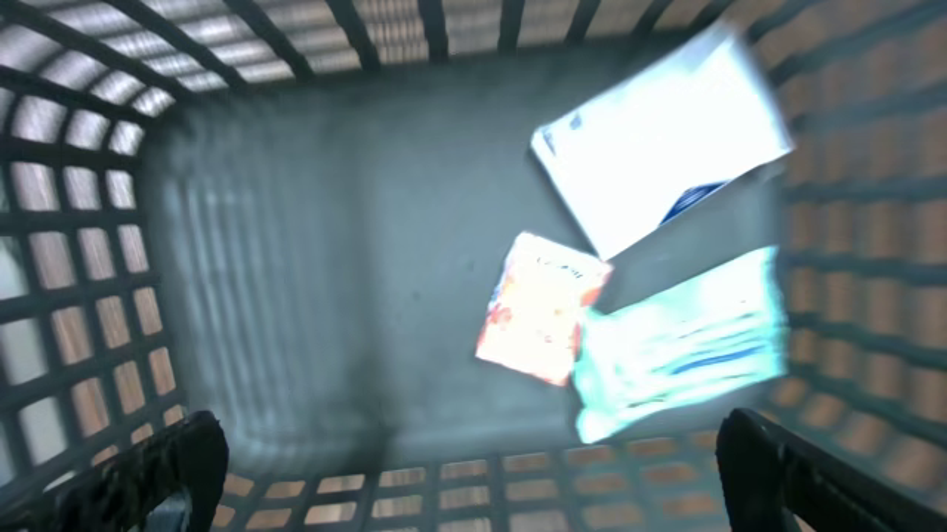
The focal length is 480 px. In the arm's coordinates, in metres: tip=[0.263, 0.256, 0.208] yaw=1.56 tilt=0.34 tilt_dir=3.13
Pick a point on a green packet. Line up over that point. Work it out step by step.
Green packet: at (688, 346)
Going straight down, the gripper lands at: (473, 288)
Error right in the picture ≈ 0.114 m
Error up in the picture ≈ -0.026 m
Picture right, in the arm's axes = (cos(yaw), sin(yaw)) = (cos(1.56), sin(1.56)) = (0.011, 1.000)
Picture up, in the arm's axes = (-sin(yaw), cos(yaw)) = (-1.000, 0.011)
Move = error right × picture right + error up × picture up = 0.114 × (0.011, 1.000) + (-0.026) × (-1.000, 0.011) = (0.027, 0.114) m
New position = tip + move = (0.263, 0.256) + (0.027, 0.114) = (0.290, 0.370) m
Distance to move = √(0.027² + 0.114²) = 0.117 m
Lined up before moving (within 0.02 m)? 0.117 ≥ 0.02, so no
